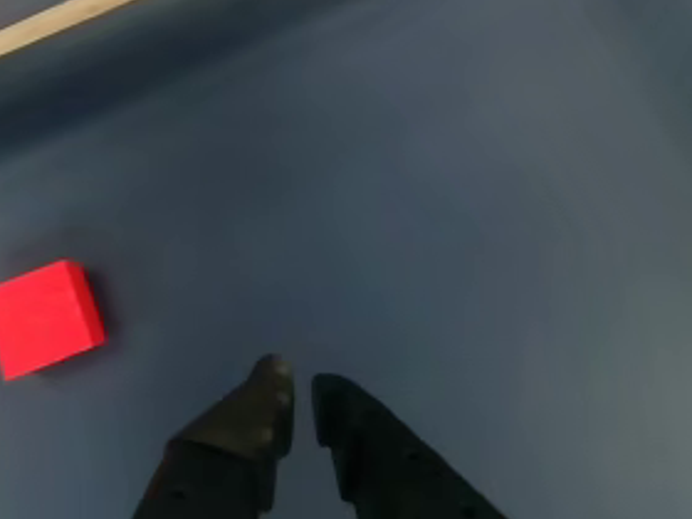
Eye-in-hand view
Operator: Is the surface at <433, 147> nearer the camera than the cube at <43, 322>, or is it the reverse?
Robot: The cube at <43, 322>.
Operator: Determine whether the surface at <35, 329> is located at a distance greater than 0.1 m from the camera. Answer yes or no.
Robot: Yes.
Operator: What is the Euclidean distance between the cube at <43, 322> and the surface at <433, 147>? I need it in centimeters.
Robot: 16 cm.
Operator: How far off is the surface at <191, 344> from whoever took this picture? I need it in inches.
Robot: 9 in.
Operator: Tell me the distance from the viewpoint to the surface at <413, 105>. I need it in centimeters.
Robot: 25 cm.
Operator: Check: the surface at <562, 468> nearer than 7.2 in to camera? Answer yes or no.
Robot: No.
